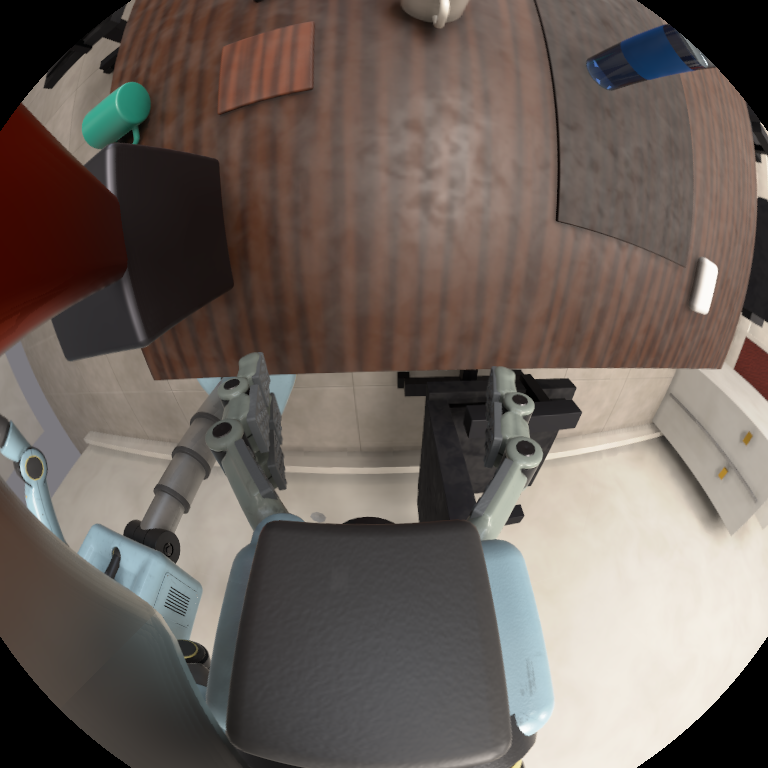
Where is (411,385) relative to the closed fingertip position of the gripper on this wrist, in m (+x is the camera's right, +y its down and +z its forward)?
(0.127, 0.007, 1.102)

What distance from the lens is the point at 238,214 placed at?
0.968 feet

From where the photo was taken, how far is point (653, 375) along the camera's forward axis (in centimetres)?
135.6

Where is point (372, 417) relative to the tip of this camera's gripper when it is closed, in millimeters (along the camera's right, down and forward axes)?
(-61, 184, 1362)

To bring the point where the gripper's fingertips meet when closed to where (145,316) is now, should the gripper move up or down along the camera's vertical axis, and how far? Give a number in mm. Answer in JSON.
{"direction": "up", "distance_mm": 48}

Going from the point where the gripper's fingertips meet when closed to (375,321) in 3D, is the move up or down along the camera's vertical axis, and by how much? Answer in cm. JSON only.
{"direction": "up", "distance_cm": 8.9}

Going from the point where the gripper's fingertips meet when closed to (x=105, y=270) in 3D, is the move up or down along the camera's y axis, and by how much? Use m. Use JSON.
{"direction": "up", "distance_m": 0.040}

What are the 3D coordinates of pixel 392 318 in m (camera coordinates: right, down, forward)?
(0.012, -0.094, 0.389)

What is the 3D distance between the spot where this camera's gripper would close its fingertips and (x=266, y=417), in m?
0.062

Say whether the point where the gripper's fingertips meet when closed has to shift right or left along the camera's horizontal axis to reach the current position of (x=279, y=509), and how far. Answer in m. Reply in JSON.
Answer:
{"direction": "left", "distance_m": 0.026}

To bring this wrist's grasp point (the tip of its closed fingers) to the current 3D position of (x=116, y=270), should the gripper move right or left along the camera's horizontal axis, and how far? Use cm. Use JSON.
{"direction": "left", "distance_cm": 11.1}

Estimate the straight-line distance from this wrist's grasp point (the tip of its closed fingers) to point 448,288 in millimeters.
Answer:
271

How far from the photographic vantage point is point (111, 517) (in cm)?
113.3

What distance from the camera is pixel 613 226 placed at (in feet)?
0.915

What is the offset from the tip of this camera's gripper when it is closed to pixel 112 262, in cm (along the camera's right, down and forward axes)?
(-10.5, -4.8, -8.2)

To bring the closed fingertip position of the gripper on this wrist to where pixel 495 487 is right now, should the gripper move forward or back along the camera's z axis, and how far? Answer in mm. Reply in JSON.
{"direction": "back", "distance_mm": 67}

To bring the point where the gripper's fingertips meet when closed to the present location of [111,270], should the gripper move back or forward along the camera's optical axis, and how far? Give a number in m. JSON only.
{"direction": "back", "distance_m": 0.082}

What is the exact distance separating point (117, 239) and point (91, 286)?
0.048 metres
